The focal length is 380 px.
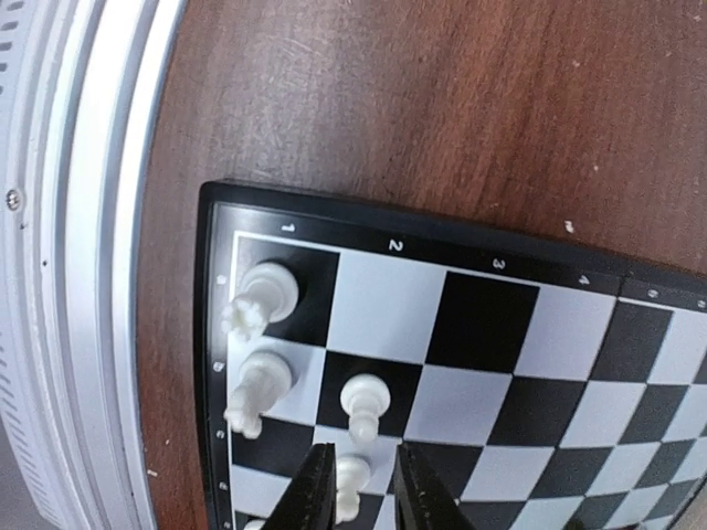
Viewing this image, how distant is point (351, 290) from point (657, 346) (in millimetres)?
120

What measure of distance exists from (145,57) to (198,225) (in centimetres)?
7.2

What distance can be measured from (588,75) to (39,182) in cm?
22.7

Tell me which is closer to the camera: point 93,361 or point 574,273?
point 574,273

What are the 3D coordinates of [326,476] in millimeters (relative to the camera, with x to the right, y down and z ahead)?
(-8, 50, 77)

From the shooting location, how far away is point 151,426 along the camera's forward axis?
15.0 cm

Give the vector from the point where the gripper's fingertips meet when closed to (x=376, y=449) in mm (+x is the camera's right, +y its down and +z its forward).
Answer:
(4, 14, 33)

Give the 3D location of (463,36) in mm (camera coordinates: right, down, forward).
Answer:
(35, -75, 106)

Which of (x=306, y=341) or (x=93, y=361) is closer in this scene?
(x=306, y=341)

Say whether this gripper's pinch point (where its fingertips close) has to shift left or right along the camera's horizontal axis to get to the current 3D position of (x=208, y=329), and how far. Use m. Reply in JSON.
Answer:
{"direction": "left", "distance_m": 0.052}

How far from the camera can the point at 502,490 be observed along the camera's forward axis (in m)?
0.129

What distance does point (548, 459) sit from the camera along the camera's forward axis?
12.4cm

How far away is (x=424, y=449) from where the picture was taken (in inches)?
4.88

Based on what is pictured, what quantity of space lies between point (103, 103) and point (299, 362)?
0.411 feet

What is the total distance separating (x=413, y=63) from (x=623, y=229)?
0.320 feet

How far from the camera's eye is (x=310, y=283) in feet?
0.365

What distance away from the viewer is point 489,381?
0.382 ft

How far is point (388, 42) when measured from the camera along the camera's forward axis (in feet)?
0.354

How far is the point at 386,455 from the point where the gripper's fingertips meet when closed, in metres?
0.038

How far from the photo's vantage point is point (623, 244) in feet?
0.390

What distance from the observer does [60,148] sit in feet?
0.390

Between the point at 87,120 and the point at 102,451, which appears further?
the point at 102,451

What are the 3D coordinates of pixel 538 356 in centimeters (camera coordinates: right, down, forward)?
(6.0, 3.2, 11.4)

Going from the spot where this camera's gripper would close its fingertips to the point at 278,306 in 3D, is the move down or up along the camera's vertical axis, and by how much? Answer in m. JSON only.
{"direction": "up", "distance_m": 0.042}

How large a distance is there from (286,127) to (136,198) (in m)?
0.064
